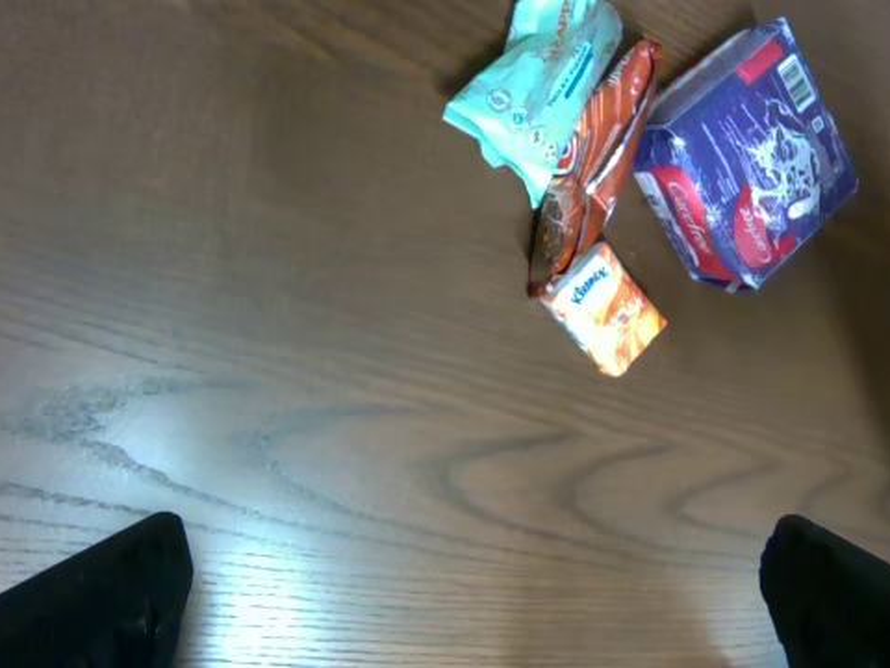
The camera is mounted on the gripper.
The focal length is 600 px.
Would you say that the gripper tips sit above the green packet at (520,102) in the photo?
No.

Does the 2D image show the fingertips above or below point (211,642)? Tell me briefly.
The fingertips appear above point (211,642) in the 2D image.

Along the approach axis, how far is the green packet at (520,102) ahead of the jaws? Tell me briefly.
Roughly 28.3 centimeters.

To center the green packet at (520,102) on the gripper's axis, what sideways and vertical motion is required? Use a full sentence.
Move the gripper 2.6 centimeters to the right and 4.1 centimeters up.

